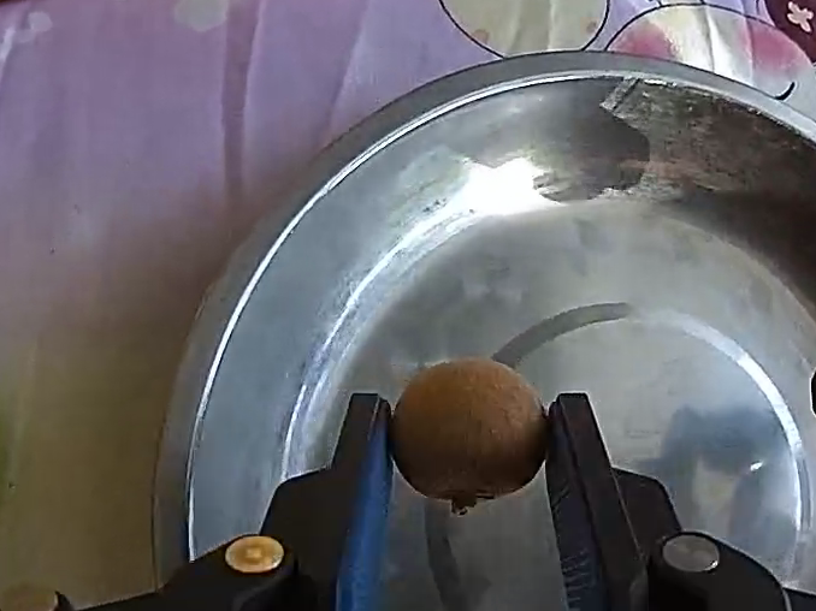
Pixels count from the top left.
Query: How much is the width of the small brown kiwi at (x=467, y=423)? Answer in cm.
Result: 2.5
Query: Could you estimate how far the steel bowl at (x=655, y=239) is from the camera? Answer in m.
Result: 0.212
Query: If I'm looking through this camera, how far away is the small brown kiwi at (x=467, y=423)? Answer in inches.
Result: 4.3
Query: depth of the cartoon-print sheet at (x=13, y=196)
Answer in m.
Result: 0.171
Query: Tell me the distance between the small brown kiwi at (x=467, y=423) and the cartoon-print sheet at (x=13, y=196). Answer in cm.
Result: 14.0
